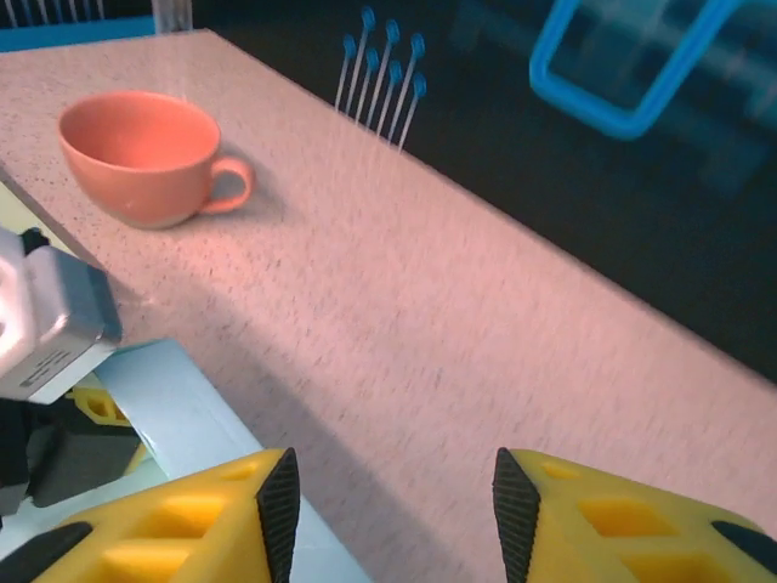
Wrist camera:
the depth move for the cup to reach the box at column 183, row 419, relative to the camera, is closer
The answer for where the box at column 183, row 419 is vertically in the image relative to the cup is down.
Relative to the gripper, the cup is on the left.
